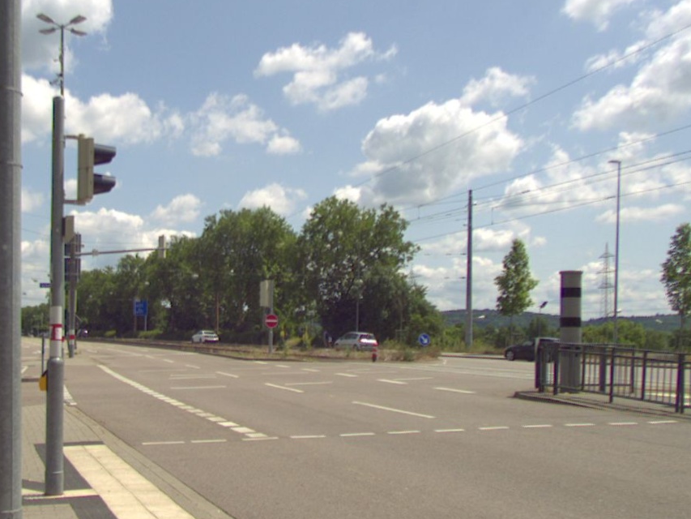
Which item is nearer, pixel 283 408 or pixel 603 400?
pixel 283 408

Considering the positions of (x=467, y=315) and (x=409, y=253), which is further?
(x=409, y=253)

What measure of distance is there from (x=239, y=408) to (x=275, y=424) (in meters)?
2.98

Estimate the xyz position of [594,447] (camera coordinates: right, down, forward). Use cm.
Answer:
(298, 226, 1069)

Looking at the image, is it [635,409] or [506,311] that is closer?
[635,409]

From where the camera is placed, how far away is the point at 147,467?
338 inches

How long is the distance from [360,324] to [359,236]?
817 cm

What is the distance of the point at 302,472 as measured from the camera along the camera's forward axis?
8.51 metres

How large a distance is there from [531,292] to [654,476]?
55419 mm

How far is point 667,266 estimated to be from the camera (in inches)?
2093

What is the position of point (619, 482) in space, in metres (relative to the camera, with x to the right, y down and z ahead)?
(2.48, 2.03, 8.10)

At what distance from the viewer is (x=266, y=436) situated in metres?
11.3

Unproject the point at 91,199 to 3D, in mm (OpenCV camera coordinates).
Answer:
(-2224, -542, 6952)

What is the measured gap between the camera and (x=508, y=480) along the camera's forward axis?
8.14m

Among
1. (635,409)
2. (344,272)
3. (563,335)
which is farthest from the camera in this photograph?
(344,272)

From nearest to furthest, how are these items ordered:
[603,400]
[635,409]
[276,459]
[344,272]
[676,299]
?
[276,459]
[635,409]
[603,400]
[676,299]
[344,272]

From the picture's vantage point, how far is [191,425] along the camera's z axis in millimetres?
12425

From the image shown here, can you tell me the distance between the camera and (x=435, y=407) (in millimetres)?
15614

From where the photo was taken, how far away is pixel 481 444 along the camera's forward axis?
1063 centimetres

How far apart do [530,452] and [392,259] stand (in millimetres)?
71636

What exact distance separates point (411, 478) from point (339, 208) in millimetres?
72046

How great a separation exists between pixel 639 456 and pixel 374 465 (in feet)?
9.78

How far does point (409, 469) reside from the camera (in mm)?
8760
